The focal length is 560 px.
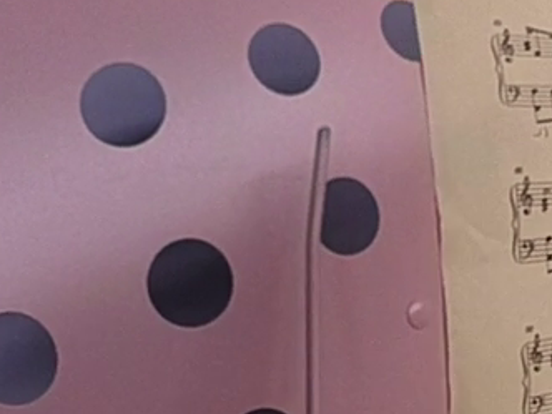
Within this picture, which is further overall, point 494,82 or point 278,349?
point 494,82

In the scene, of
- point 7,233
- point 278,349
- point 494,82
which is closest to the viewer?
point 7,233

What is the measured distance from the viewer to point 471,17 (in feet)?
0.51

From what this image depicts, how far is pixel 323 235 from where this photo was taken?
5.46 inches

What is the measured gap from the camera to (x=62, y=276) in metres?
0.11

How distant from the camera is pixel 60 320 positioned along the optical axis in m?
0.11

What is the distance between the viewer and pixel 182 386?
0.398ft

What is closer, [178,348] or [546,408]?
[178,348]

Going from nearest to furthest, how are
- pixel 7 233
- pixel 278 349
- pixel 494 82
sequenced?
pixel 7 233, pixel 278 349, pixel 494 82

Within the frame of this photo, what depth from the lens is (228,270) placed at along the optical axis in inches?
5.06

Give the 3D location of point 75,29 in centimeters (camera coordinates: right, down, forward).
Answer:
(-4.8, -4.3, 12.5)

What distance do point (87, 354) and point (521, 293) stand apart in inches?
4.60

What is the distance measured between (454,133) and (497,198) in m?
0.02

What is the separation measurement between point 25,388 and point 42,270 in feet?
0.08

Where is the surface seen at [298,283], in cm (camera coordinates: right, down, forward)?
(0.5, 1.8, 13.4)

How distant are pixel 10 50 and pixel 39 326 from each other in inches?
2.49

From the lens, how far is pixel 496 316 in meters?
0.15

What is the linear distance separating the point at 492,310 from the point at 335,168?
6.0 cm

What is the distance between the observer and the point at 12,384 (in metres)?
0.11

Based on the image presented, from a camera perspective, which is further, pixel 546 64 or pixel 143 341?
pixel 546 64

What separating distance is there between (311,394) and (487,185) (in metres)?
0.08

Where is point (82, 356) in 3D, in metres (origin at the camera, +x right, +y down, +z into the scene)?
(-0.042, 0.032, 0.113)

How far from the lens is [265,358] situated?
129mm
